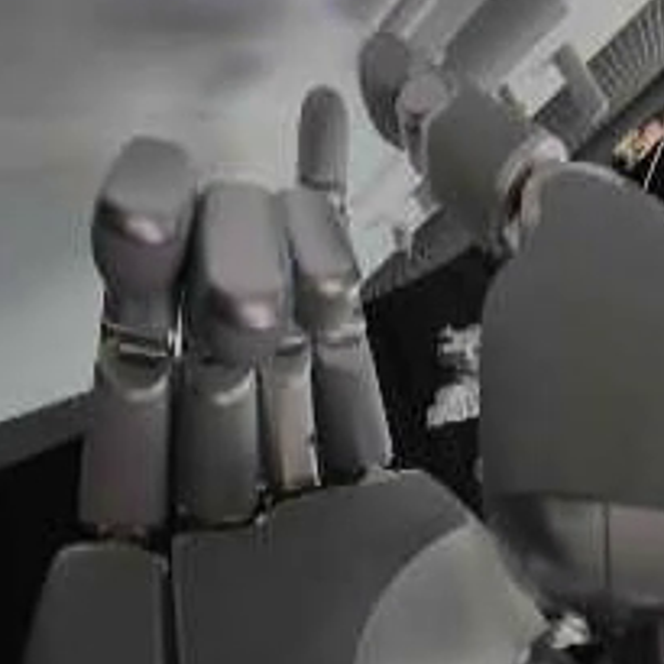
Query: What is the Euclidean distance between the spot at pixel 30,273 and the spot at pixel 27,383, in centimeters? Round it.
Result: 10 cm or so.
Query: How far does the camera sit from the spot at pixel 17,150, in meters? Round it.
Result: That's 0.10 m.
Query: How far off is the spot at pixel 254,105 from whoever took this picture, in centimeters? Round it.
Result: Estimated at 14 cm.
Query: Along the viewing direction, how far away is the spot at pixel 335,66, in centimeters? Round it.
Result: Somewhere near 15 cm.
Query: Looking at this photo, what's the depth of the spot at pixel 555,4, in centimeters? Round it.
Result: Maybe 12 cm.
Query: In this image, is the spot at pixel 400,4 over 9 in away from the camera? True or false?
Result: False.
